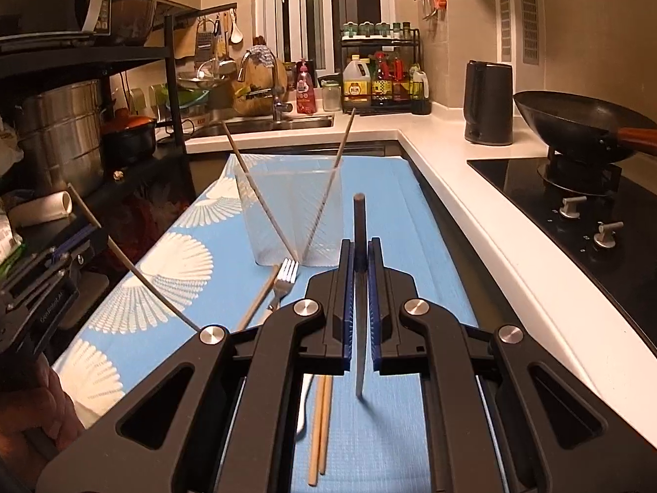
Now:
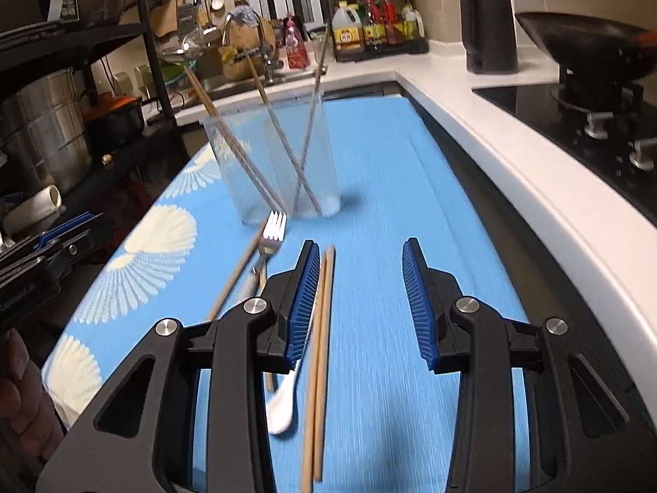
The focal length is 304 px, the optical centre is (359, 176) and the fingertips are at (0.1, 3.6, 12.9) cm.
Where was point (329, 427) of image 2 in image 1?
[331, 431]
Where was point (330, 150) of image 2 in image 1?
[341, 207]
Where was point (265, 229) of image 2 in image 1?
[279, 272]
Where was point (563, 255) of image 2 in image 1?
[525, 317]
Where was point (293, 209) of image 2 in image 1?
[303, 257]
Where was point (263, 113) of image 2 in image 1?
[288, 175]
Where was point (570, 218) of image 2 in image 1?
[532, 287]
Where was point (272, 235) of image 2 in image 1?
[285, 278]
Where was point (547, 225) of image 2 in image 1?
[514, 291]
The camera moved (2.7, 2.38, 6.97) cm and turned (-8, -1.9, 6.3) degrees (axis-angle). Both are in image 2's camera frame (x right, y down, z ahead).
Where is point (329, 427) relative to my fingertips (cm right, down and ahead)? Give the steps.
Match in image 1: (331, 431)
Lens distortion: too large to triangulate
Depth ≈ 15.5 cm
Right of the camera ≈ -2.1 cm
Down from the camera ≈ 17.2 cm
Offset = (right, down, depth) - fingertips = (-2.1, 17.2, 15.5) - (0.1, 3.6, 12.9) = (-2.2, 13.6, 2.6) cm
Between the fingers? no
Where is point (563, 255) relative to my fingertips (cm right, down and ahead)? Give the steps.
Match in image 1: (525, 317)
Lens distortion: large, but it mostly cancels out here
Corrected for the turn = (525, 317) rotated by (8, 1.9, -6.3) degrees = (542, 252)
Shift in x = 542 - 563 = -21 px
Pixels from centre = 542 - 359 = 183 px
Depth = (focal length * move right - pixels from centre * move ahead) / shift = (304 * 2.7 - 183 * 6.97) / (-21) = (820.8 - 1275.51) / (-21) = -454.71 / (-21) = 21.7 cm
Right of the camera ≈ 18.0 cm
Down from the camera ≈ 6.9 cm
Offset = (right, down, depth) - fingertips = (18.0, 6.9, 21.7) - (0.1, 3.6, 12.9) = (17.9, 3.3, 8.8) cm
Between the fingers? no
